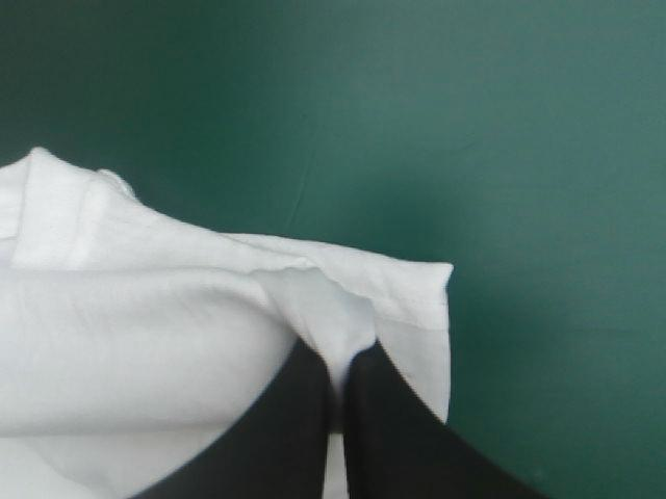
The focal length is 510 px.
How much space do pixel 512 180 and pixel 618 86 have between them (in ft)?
0.132

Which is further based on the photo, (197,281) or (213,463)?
(197,281)

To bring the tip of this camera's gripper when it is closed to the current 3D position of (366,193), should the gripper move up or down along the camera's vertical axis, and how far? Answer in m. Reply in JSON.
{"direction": "up", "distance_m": 0.042}

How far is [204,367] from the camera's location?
144 millimetres

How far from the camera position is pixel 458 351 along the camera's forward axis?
0.161 meters

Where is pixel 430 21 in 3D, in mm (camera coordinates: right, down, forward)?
(31, -63, 160)

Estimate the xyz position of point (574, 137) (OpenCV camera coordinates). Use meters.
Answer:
(0.073, -0.026, 0.155)

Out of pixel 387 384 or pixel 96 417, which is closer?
pixel 387 384

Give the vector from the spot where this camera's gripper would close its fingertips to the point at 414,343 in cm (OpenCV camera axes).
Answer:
(2.3, 0.3, 3.0)

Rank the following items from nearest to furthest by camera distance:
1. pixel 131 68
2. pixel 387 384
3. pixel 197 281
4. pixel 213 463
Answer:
1. pixel 213 463
2. pixel 387 384
3. pixel 197 281
4. pixel 131 68

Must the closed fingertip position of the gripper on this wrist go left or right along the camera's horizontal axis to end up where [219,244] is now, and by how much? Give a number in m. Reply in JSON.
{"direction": "left", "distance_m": 0.035}

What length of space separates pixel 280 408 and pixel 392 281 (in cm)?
7.7

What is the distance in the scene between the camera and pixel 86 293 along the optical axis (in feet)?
0.499

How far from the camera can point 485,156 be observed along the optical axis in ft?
0.520

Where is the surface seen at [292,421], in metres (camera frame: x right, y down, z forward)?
(-0.006, 0.030, 0.078)

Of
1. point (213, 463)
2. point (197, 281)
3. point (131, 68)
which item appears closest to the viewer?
point (213, 463)

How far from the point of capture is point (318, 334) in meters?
0.110

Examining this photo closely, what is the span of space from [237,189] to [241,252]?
2.6cm

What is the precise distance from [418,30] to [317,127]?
0.043 meters

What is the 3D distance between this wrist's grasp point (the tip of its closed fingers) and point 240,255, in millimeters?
49

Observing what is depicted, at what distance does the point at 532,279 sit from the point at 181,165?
0.388 feet

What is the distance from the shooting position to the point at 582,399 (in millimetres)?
156

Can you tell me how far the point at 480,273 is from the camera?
6.28 inches

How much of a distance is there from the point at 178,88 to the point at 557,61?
120mm

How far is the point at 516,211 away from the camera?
0.517ft

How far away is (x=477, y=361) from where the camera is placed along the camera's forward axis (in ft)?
0.526

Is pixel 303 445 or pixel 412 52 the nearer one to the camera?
pixel 303 445
